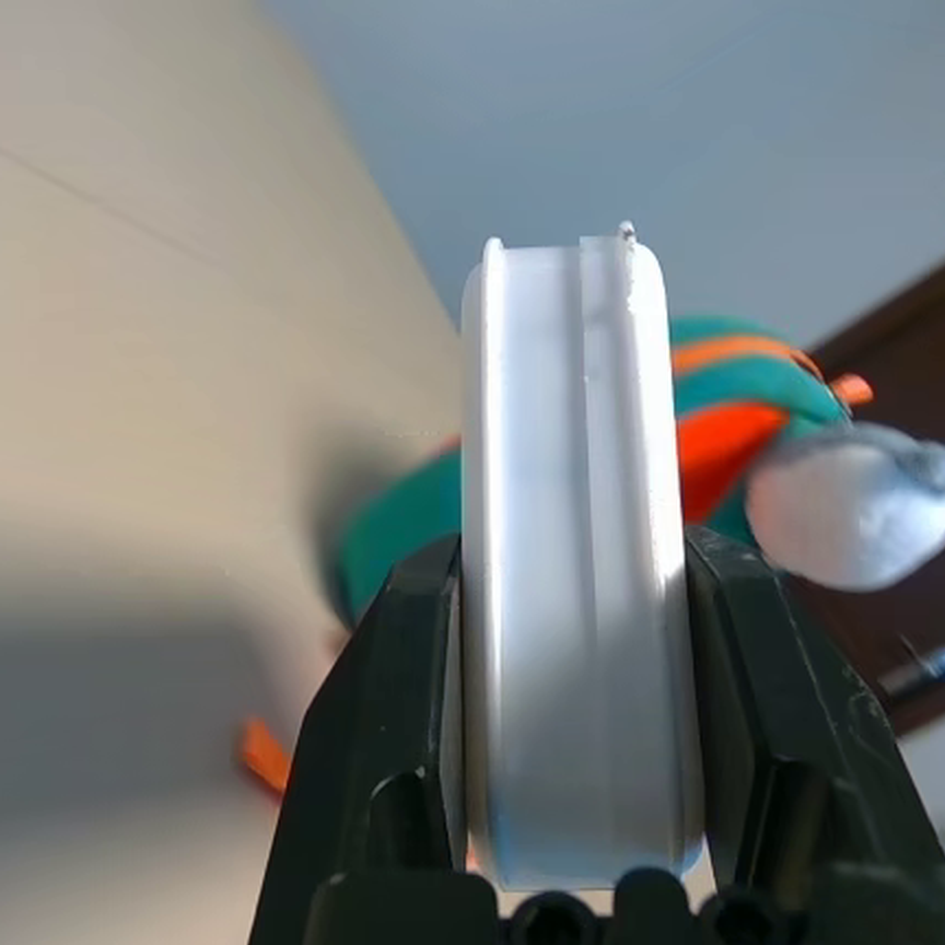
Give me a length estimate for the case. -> It's 8.6 cm long.
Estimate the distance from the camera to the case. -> Approximately 10.9 cm.
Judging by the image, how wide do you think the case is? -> About 2.8 cm, judging by the image.
